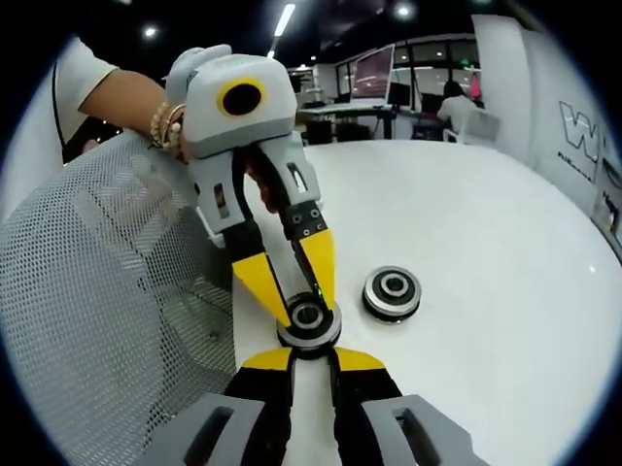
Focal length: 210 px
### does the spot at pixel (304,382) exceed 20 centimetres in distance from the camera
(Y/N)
N

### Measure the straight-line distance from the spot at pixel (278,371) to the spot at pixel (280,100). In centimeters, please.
~14.9 centimetres

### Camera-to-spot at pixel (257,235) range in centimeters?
~11.9 centimetres

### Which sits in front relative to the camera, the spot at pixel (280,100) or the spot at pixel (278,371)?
the spot at pixel (278,371)

